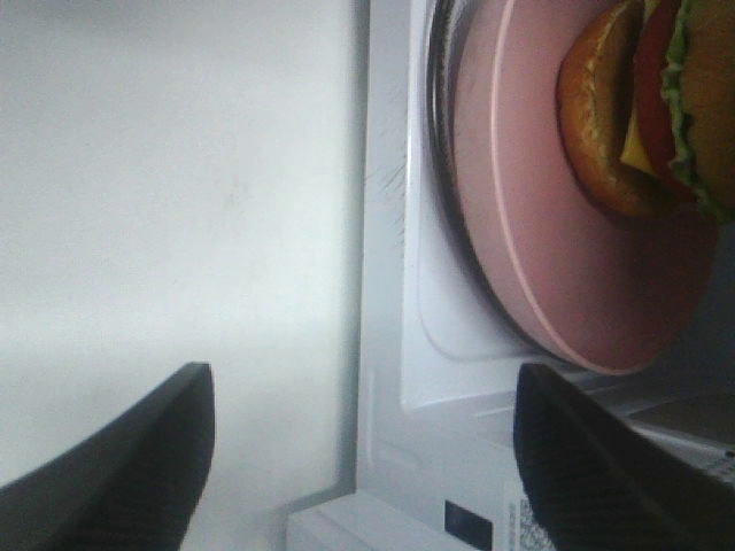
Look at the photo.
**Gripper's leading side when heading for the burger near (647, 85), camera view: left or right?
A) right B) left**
A) right

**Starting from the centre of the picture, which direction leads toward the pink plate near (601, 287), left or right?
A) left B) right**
B) right

